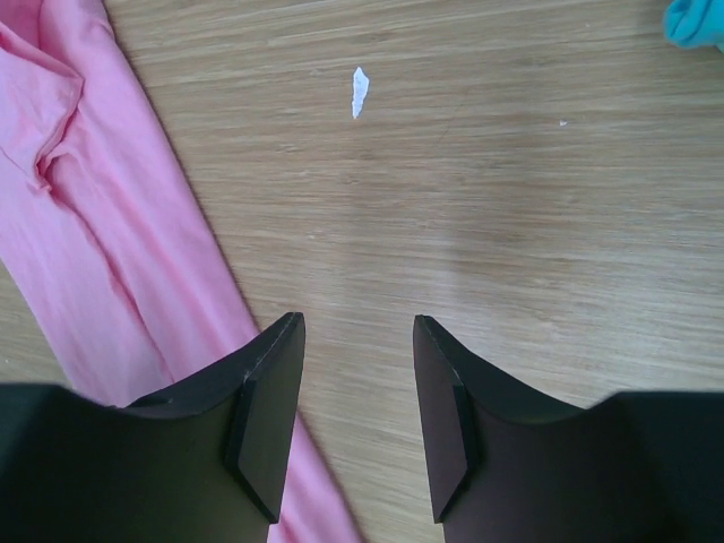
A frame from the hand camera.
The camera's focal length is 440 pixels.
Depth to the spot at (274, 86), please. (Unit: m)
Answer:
0.289 meters
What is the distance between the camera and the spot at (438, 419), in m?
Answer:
0.100 meters
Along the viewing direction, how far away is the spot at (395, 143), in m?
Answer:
0.261 meters
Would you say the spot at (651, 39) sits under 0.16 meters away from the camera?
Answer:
No
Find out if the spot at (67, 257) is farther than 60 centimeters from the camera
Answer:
No
